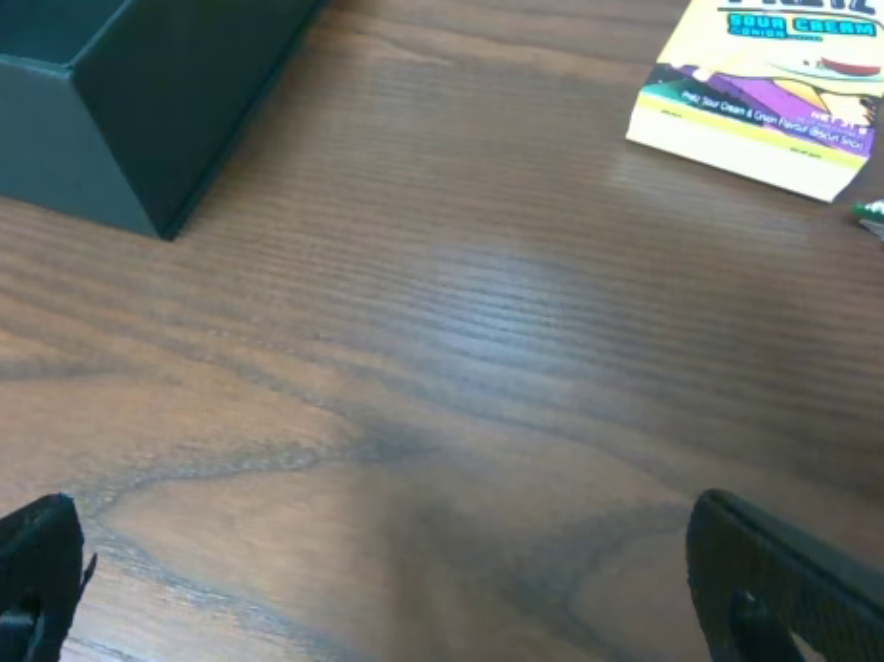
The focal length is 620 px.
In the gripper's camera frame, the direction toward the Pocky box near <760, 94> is up.
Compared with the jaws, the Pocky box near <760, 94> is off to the right.
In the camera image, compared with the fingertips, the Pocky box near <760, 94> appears higher.
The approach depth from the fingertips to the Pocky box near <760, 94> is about 168 mm.
